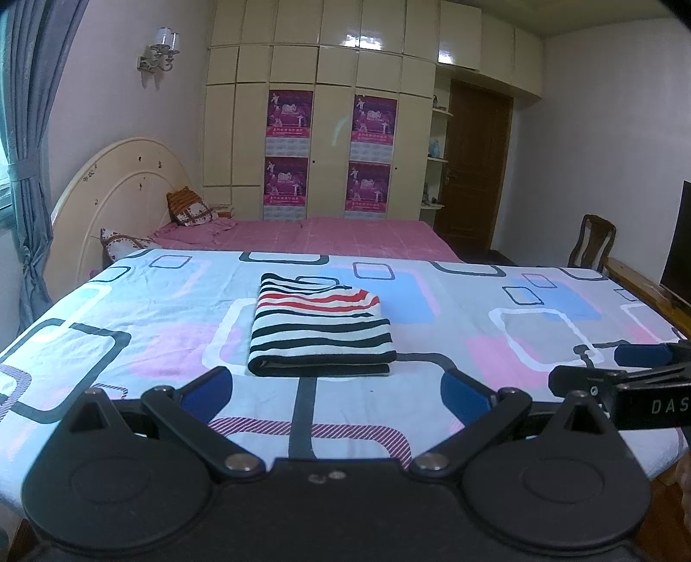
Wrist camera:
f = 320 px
In the real scene, the spot at pixel (442, 89) and the spot at pixel (76, 224) are separated by 10.8 feet, point to point.
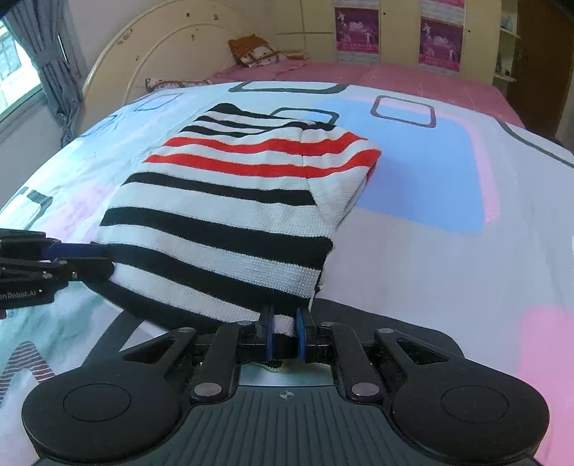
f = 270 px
In the real scene, the spot at pixel (330, 163) and the spot at pixel (221, 70) are separated by 5.5 feet, point to point.
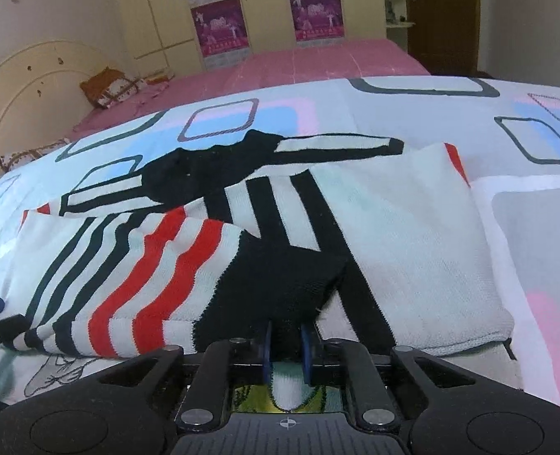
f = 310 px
In the real scene, the spot at pixel (404, 357) and the spot at pixel (519, 93) are separated by 1.8 feet, point to point.
